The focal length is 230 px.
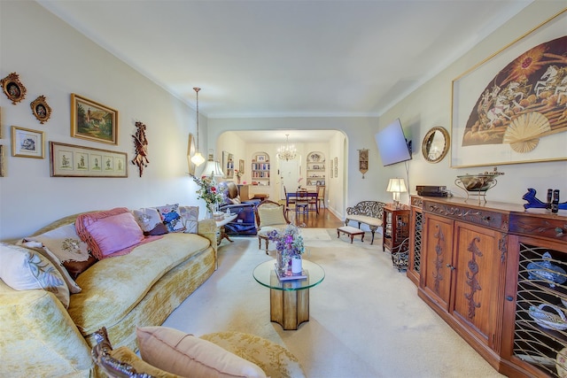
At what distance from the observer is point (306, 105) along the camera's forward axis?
4543 millimetres

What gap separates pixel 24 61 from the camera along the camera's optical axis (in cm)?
180

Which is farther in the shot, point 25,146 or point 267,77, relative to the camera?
point 267,77

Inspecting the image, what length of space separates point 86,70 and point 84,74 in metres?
0.06

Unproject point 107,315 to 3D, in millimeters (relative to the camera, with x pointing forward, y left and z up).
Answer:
(1433, 1096, -789)

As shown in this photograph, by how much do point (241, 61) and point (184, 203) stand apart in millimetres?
2755

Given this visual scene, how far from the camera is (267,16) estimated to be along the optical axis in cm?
206

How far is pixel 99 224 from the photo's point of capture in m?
2.06

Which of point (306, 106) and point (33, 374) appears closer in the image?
point (33, 374)

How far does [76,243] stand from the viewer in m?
1.83

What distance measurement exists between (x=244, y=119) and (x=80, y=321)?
14.9 feet

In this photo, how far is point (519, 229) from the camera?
4.71ft

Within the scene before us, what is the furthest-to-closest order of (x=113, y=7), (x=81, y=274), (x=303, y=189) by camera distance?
(x=303, y=189) > (x=113, y=7) > (x=81, y=274)

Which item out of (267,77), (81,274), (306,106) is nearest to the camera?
(81,274)

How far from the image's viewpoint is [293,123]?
5.11 metres

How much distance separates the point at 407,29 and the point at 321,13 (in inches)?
35.2

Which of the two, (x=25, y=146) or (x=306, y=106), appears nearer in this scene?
(x=25, y=146)

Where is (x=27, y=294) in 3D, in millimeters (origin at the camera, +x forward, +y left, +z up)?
(1143, 1274, -524)

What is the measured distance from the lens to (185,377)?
0.61m

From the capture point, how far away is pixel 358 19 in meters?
2.08

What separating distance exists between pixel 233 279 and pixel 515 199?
2.90m

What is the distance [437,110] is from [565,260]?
87.1 inches

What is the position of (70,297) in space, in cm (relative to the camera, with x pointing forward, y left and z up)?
(142, 132, -67)
